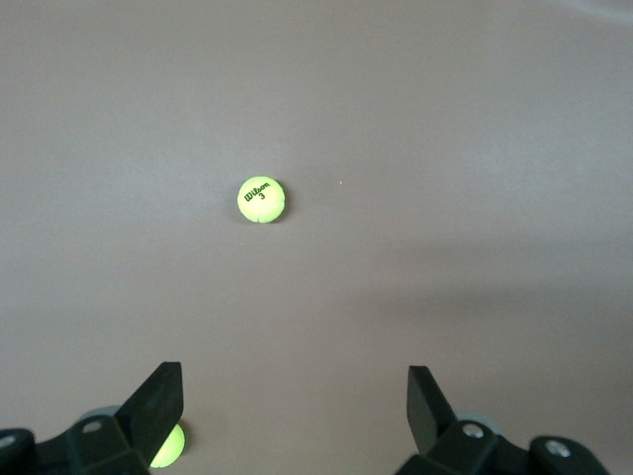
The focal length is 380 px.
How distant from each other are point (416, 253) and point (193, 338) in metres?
0.386

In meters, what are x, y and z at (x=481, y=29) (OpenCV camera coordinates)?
(0.244, -0.321, 0.574)

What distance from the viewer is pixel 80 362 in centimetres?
62.9

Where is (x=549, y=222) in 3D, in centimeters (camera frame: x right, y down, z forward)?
(36.2, -3.1, 60.0)

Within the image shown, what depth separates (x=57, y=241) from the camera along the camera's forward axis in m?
0.612

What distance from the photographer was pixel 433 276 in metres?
0.609

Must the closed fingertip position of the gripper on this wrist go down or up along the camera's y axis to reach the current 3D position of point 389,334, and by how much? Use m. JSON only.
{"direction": "down", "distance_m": 0.088}

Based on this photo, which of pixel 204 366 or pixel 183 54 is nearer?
pixel 183 54

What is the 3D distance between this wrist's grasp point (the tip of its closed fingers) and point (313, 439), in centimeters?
54.2

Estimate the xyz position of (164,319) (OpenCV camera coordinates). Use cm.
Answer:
(-25.2, 12.6, 62.1)

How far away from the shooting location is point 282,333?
62.1 cm

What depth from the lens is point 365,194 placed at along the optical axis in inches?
23.60

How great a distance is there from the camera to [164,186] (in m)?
0.603

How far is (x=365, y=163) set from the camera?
0.595m

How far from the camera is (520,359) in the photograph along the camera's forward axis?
61.8 centimetres

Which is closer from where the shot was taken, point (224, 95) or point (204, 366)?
point (224, 95)

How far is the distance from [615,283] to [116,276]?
802 mm

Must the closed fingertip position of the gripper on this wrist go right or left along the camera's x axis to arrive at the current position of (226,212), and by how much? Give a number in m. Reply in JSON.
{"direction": "left", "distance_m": 0.136}

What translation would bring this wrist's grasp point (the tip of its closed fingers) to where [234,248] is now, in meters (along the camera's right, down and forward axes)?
(-0.124, -0.051, 0.446)

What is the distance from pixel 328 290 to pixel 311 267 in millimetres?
46

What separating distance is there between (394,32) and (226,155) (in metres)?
0.318

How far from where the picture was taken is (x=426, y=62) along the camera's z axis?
580mm

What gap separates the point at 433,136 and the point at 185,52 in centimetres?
40.3
